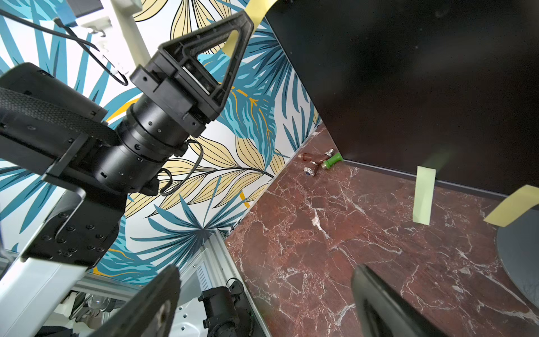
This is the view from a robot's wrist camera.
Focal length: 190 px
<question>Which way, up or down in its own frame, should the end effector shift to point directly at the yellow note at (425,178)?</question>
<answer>down</answer>
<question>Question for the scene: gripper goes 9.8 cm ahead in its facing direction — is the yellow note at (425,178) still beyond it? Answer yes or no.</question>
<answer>yes</answer>
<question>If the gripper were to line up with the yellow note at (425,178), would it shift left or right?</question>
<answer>right</answer>
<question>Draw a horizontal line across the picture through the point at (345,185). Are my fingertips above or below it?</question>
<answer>below</answer>
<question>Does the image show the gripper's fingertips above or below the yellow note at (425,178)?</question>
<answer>below</answer>
